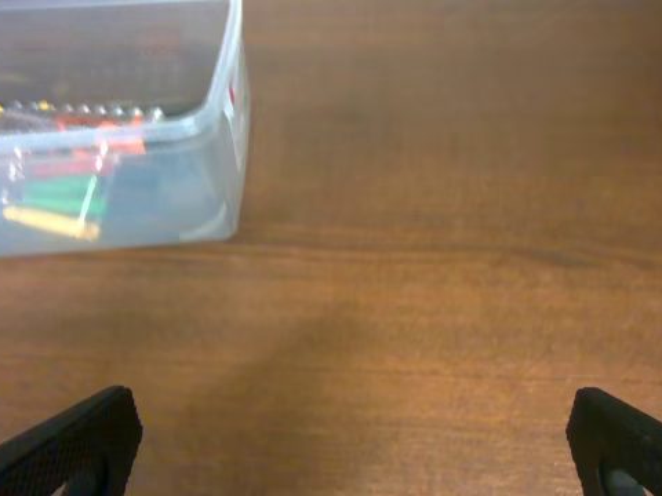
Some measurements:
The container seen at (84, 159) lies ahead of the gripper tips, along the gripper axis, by 15.2 cm.
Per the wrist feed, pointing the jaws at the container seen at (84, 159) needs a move up.
